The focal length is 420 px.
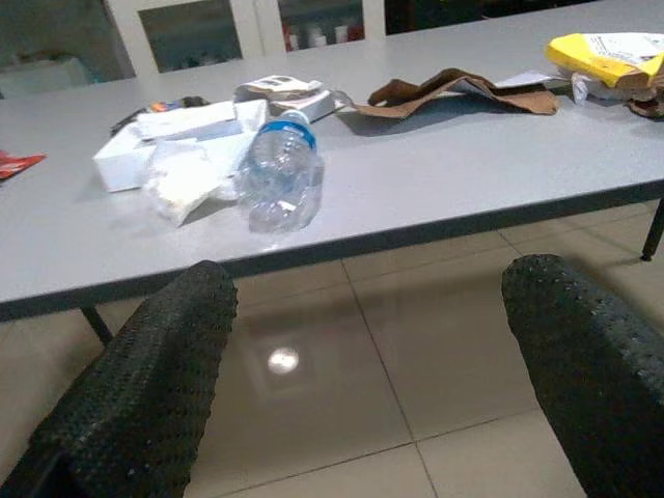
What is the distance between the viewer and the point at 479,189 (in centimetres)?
30.6

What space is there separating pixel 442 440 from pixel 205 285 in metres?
0.939

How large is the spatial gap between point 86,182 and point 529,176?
404 millimetres

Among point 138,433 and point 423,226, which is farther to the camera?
point 423,226

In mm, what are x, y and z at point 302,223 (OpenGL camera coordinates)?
(-22, 18, -295)

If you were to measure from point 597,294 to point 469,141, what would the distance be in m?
0.326

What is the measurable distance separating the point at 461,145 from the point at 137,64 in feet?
3.592

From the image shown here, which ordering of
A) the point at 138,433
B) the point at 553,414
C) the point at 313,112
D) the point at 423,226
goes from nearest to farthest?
the point at 138,433
the point at 553,414
the point at 423,226
the point at 313,112

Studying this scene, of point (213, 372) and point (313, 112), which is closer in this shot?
point (213, 372)

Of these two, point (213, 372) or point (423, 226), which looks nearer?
point (213, 372)

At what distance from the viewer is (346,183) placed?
0.341m

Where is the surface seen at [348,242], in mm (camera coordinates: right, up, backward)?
(10, 4, -280)

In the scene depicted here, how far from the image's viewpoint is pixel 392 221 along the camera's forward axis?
0.934 feet

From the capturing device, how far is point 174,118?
17.04 inches

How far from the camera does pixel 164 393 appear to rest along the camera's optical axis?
0.210ft

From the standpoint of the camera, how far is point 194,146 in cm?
32.8

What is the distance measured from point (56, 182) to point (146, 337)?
0.445 meters

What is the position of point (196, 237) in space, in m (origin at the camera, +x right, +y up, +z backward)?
(-0.098, 0.009, -0.300)

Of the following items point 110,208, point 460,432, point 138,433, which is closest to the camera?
point 138,433

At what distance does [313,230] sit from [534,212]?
0.152 metres

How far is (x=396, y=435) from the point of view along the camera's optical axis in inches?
35.99

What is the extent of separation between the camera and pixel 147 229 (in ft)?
1.045

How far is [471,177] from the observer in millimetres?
321
